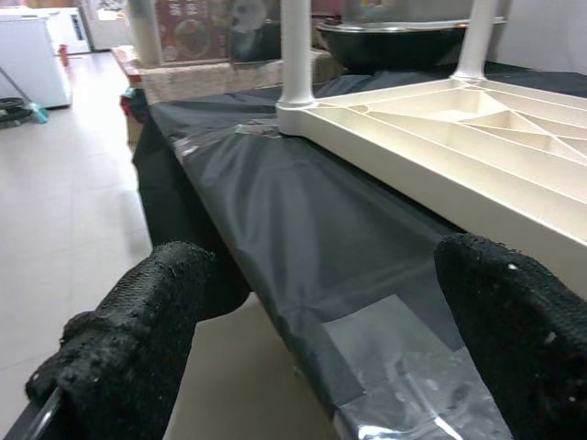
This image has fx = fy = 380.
What's the depth of point 484,223 in this frame?
(A) 157 mm
(B) 103 mm
(C) 239 mm
(D) 68 mm
C

From where this photo was taken, how far away is the black-covered tabletop near 303,211?
(A) 315 mm
(B) 547 mm
(C) 182 mm
A

Out of point 152,197 and point 349,184, which one is the farther away?
(A) point 349,184
(B) point 152,197
B

How far away does point 340,164 sit from the point where this was shot?
(A) 574 mm
(B) 381 mm
(C) 253 mm
(D) 864 mm
B

Camera distance of point 354,108?
(A) 435 mm
(B) 228 mm
(C) 120 mm
A

